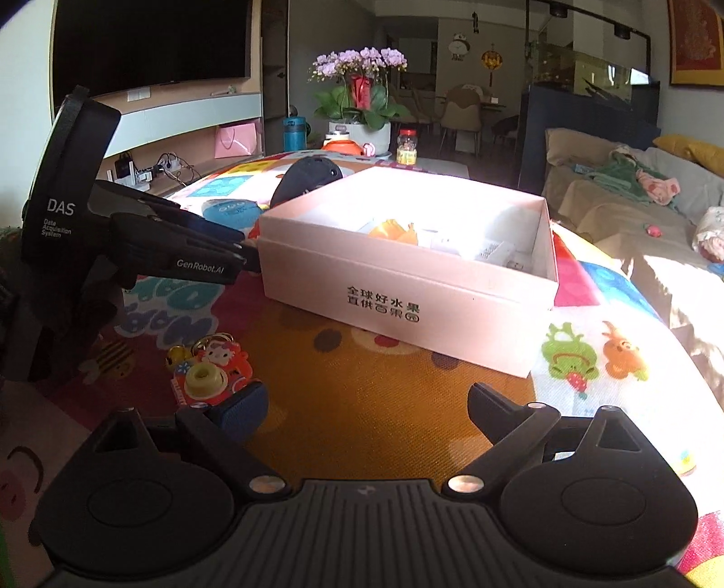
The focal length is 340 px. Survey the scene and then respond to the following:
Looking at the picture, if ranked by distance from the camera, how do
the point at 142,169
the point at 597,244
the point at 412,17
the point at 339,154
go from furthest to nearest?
the point at 412,17 → the point at 142,169 → the point at 597,244 → the point at 339,154

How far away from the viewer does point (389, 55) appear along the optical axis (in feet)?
3.336

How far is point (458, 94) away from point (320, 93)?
2.721 m

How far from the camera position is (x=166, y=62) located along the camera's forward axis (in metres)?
1.318

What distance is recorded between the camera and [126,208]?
0.549ft

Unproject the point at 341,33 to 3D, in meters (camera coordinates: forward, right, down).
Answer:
(3.172, -0.306, -3.367)

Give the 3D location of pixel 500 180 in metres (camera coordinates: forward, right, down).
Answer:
(2.728, 1.202, -1.124)

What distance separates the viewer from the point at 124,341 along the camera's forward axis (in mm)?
207

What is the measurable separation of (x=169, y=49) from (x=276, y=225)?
2099 millimetres

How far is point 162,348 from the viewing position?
20.5 cm

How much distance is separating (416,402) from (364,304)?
71mm

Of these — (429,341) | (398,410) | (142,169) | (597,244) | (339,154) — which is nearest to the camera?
(398,410)

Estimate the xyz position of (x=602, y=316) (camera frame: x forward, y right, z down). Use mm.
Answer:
(236, 200, 9)

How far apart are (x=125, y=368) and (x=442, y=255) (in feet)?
0.715

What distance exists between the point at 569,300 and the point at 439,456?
197 mm

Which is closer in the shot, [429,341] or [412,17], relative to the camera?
[429,341]

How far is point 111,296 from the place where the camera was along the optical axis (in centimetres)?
16.6

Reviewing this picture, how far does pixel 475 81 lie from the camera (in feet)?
14.302

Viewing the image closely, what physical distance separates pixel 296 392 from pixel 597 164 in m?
1.988

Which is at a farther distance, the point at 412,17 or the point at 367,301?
the point at 412,17

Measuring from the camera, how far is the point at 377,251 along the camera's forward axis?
194 mm

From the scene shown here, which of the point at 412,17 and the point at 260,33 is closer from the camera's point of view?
the point at 260,33

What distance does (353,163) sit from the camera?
1.917 ft
